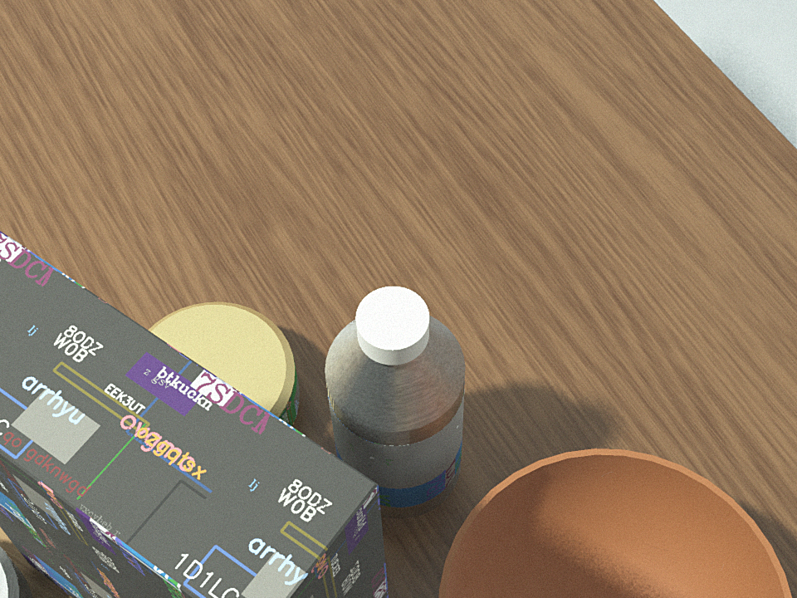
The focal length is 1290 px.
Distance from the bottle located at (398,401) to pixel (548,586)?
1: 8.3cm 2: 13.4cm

2

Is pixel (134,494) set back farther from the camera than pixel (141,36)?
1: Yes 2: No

2

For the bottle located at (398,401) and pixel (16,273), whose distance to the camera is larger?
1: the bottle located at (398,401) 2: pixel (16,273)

1

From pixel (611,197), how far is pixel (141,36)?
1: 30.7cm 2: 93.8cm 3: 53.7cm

1

